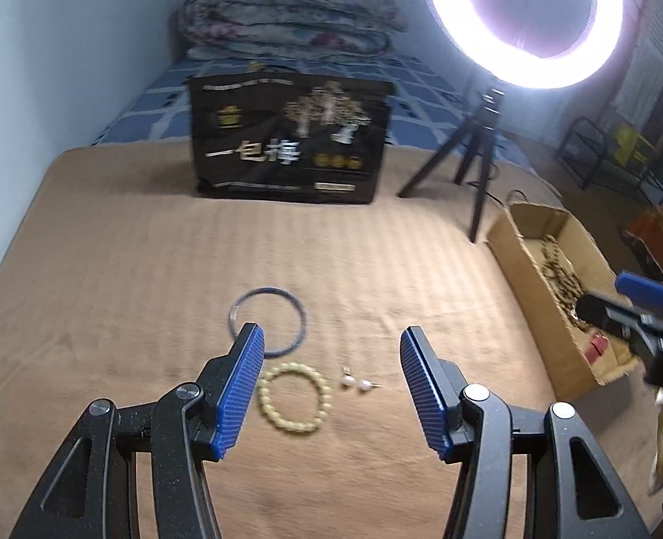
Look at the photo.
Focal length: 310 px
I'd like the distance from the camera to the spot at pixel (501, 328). approx. 30.9cm
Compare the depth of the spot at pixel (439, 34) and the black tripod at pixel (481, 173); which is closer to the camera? the black tripod at pixel (481, 173)
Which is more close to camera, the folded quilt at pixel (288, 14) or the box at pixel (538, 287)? the box
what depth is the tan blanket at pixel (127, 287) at approx. 26.9cm
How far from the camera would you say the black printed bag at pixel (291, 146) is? approx. 34.7cm
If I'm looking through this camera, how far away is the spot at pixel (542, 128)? approx. 163.9cm
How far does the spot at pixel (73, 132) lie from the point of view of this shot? approx. 38.2cm
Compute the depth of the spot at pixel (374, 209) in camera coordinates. approx. 40.1cm
